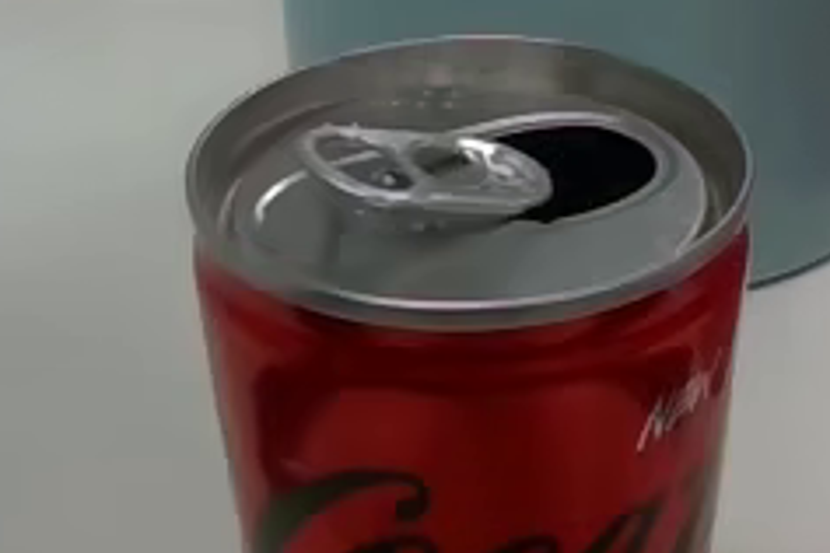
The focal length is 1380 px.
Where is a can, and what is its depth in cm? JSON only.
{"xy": [471, 376], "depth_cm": 11.0}
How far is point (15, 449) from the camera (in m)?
0.249
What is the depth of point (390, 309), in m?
0.108
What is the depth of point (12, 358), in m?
0.272
